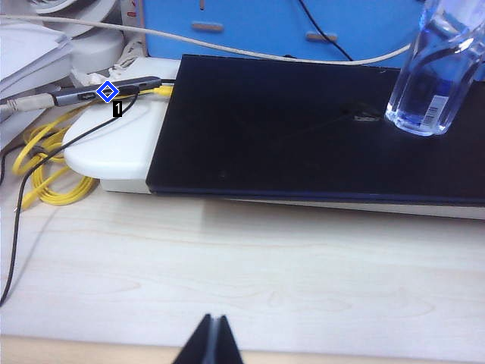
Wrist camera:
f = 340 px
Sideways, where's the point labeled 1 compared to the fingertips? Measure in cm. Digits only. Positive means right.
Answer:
-13.2
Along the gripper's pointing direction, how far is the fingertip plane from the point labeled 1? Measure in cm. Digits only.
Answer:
27.2
